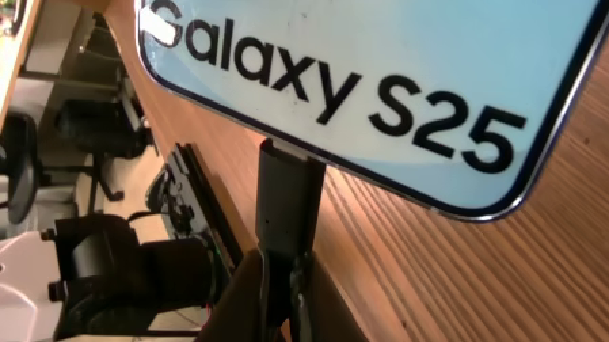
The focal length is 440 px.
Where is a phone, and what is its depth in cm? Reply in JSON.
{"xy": [383, 0], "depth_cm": 5.7}
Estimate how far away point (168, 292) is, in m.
0.361
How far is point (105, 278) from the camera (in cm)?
31.8
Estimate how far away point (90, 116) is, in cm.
218.2
